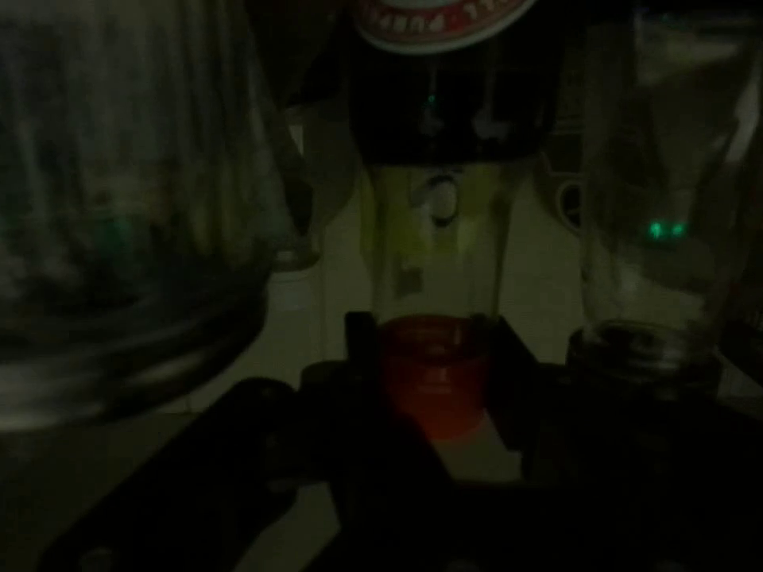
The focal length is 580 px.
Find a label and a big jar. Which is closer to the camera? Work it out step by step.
Label: at (443, 27), depth ≈ 11.3 cm
Big jar: at (40, 215), depth ≈ 7.6 cm
Comparison: 7.6 < 11.3
Closer: big jar
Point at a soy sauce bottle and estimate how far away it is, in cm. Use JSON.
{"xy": [444, 199], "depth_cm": 13.0}
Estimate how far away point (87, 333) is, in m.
0.079
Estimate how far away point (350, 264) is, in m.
0.300
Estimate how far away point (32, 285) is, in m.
0.078
